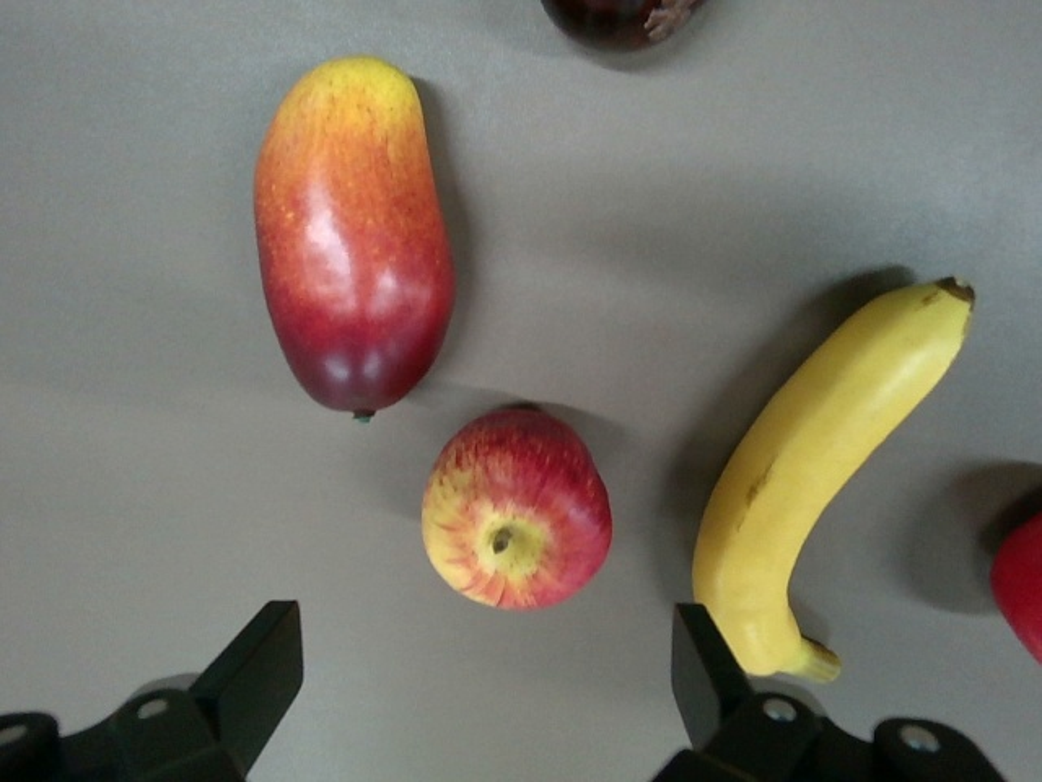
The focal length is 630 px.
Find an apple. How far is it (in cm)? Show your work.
Position in the image: (515, 497)
Opposite edges: (516, 408), (516, 608)
Apparent size = 608 - 408 = 200 px
Physical size ≈ 7.6 cm
Distance = focal length × physical size / apparent size = 630 × 7.6 / 200 = 23.9 cm
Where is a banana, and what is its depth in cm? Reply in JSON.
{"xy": [881, 362], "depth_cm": 22.1}
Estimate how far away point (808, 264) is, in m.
0.246
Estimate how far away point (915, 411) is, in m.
0.264
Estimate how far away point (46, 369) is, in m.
0.283
